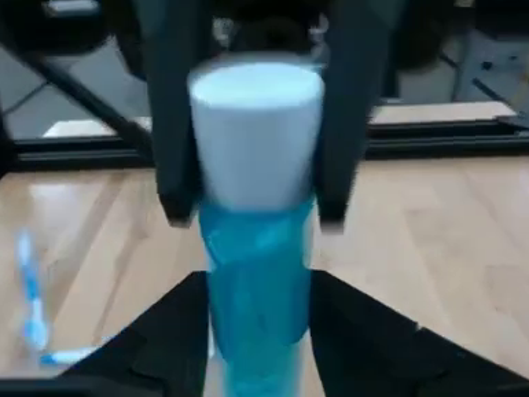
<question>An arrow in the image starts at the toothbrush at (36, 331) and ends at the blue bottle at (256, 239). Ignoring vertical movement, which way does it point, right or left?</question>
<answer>right</answer>
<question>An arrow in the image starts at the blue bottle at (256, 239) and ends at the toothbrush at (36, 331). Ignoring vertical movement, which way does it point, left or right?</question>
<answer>left</answer>
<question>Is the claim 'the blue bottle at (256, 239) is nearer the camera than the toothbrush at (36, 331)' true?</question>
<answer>yes</answer>
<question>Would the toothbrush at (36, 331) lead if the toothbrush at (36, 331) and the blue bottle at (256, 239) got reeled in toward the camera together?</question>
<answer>no</answer>
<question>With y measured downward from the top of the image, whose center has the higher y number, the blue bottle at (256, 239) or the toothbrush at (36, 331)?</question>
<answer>the toothbrush</answer>
